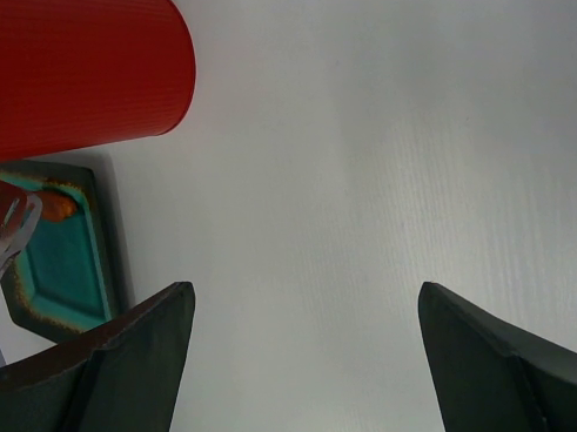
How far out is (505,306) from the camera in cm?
24.4

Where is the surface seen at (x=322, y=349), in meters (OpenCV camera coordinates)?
(0.025, 0.096, 0.325)

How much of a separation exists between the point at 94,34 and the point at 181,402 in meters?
0.337

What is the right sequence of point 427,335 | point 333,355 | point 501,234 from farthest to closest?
point 333,355 → point 501,234 → point 427,335

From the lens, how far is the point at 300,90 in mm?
280

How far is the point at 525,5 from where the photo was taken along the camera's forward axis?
0.668 feet

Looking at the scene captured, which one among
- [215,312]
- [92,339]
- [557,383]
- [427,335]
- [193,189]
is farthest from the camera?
[215,312]

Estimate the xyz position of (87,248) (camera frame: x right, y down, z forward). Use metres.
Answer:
(-0.188, 0.030, 0.438)

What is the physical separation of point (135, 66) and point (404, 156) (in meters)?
0.168

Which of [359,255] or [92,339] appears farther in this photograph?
[359,255]

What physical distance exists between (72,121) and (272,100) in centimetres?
11.6

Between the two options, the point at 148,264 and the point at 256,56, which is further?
the point at 148,264

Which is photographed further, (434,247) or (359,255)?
(359,255)

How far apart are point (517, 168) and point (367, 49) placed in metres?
0.101

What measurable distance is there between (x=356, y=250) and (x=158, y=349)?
18.9 centimetres

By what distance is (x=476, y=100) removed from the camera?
0.225m

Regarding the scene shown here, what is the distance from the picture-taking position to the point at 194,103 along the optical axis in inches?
12.97

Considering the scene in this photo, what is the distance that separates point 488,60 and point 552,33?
0.029 m

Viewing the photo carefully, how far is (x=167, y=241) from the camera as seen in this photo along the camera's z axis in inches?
15.25

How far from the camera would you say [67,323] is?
0.493 meters

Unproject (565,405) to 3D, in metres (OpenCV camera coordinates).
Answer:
(0.040, 0.027, 0.062)

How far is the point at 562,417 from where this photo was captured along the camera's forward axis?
0.207 feet

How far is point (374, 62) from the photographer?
250 mm
